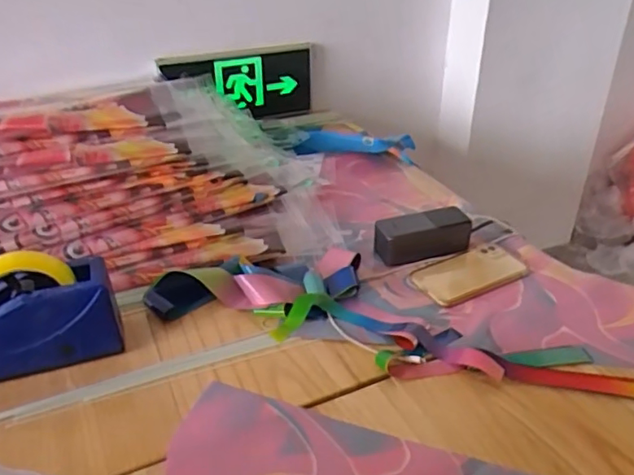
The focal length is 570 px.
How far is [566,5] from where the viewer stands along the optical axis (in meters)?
1.426

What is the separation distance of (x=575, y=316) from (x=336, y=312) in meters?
0.292

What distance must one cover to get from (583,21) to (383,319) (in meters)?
1.172

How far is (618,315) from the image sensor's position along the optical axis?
69.7cm

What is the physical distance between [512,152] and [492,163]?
0.195ft

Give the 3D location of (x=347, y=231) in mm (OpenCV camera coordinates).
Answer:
(45, -9, 857)

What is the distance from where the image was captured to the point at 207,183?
0.841 meters

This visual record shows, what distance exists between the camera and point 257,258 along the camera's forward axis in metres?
0.775

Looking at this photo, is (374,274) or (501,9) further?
(501,9)

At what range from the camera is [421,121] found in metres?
1.560

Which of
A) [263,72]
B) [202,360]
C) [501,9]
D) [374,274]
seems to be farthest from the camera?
[501,9]

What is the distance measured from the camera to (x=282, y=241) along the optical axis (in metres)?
0.790

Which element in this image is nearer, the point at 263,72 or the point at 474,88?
the point at 263,72

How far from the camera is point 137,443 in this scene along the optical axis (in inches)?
21.47

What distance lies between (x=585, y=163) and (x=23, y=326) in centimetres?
151.2

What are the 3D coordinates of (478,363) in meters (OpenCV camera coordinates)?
(0.174, 0.137, 0.615)

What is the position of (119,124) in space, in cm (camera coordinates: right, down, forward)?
(-29.8, -17.0, 84.8)

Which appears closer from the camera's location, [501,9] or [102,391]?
[102,391]

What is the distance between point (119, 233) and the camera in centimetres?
76.6

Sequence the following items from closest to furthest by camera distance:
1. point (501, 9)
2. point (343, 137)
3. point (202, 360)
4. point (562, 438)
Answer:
1. point (562, 438)
2. point (202, 360)
3. point (343, 137)
4. point (501, 9)

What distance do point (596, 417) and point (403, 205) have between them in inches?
17.71

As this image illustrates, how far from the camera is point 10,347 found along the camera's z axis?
1.905ft

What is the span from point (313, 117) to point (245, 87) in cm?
17.0
